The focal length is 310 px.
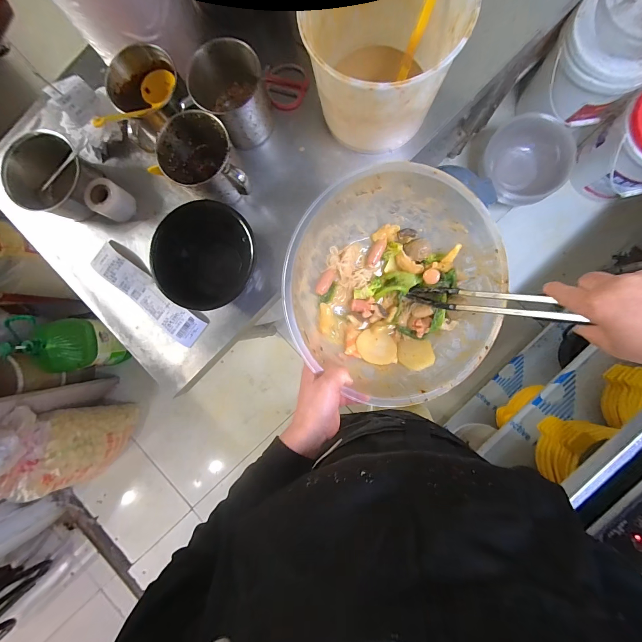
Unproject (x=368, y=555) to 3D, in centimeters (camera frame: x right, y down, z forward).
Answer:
(3.1, 15.5, 20.6)

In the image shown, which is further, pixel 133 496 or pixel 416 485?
pixel 133 496

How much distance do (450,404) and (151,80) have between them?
1.242 m

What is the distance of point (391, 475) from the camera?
27.0 centimetres

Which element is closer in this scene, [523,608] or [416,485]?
[523,608]

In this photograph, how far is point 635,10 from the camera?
933 millimetres

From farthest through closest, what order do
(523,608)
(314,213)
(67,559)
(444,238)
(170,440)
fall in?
(67,559) → (170,440) → (444,238) → (314,213) → (523,608)

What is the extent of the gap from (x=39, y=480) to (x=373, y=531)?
1.391 m

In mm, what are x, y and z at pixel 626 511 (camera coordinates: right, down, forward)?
(465, 290, 473)

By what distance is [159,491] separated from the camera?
4.537 ft

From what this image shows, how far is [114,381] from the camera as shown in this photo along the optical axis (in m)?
1.387

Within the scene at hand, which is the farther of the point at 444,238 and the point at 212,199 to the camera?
the point at 212,199

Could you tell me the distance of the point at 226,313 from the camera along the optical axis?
553 mm

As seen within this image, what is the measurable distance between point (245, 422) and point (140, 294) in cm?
95.0

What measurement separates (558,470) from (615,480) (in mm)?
223

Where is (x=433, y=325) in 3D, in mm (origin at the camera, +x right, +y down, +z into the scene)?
(167, 6, 460)

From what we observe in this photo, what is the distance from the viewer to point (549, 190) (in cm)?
116.4

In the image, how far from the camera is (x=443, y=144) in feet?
3.617

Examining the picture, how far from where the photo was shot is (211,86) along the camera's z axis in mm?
505

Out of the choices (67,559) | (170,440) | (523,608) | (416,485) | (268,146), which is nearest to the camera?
(523,608)

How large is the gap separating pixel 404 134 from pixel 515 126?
0.900 m

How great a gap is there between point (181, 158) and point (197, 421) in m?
1.148

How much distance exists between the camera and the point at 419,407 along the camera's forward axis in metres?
0.817
